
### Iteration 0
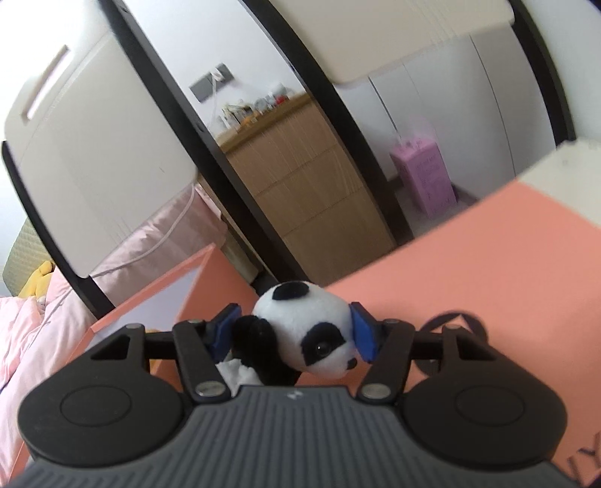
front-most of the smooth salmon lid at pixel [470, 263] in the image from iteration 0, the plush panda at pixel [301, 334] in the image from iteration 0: plush panda

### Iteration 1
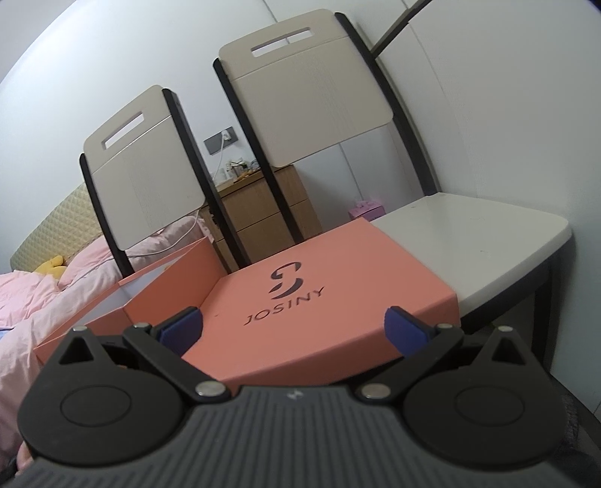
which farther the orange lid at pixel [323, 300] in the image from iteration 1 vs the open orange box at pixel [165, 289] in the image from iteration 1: open orange box
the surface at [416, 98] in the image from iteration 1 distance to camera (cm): 47.5
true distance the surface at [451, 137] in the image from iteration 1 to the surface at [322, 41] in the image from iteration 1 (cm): 35.7
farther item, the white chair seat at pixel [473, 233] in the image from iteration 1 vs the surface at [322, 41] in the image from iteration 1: surface at [322, 41] in the image from iteration 1
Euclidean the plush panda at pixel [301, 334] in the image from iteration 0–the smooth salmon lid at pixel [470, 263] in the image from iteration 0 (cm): 14.8
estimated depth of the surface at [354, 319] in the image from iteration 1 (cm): 21.9
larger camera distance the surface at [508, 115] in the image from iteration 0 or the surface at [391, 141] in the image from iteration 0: surface at [391, 141] in the image from iteration 0
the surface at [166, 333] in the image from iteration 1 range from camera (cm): 9.6
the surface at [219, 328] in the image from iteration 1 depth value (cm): 31.2
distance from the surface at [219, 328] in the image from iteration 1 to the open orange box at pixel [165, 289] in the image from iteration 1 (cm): 11.1
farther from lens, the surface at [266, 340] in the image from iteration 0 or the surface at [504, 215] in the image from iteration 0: surface at [504, 215] in the image from iteration 0
